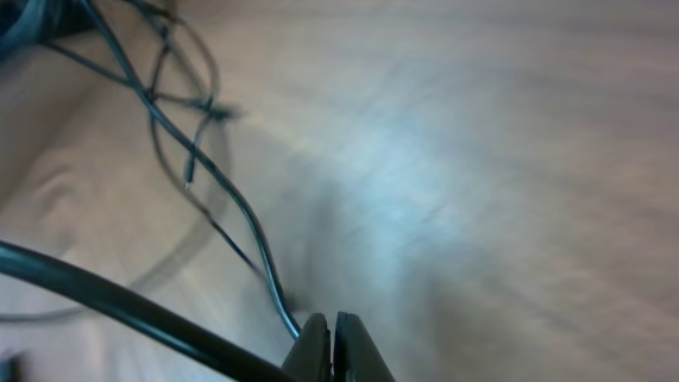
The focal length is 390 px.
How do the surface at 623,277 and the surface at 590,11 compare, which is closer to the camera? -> The surface at 623,277
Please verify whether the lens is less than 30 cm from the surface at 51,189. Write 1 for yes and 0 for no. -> 0
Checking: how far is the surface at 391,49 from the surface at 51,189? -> Around 56.8 cm
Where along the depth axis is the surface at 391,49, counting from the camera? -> Around 32.3 cm
